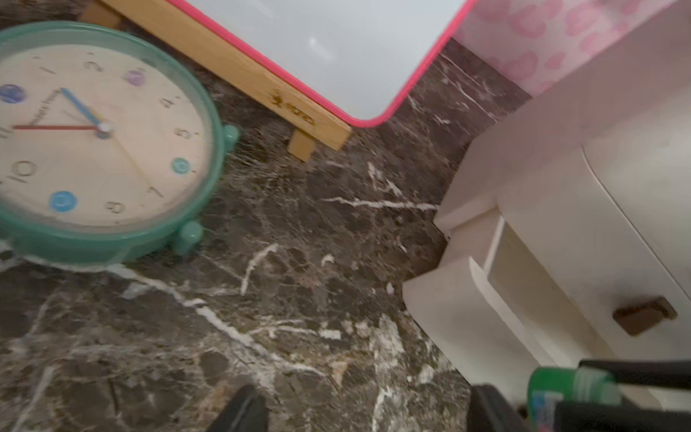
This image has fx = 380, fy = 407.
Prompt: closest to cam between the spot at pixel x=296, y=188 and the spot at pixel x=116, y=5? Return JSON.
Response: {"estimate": "spot at pixel x=116, y=5"}

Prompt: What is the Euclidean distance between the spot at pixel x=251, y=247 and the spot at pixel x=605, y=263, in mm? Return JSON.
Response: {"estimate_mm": 267}

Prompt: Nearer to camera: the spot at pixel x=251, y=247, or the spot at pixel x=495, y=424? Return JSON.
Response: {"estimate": "spot at pixel x=495, y=424"}

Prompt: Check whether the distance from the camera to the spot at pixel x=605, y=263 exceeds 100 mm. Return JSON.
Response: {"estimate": true}

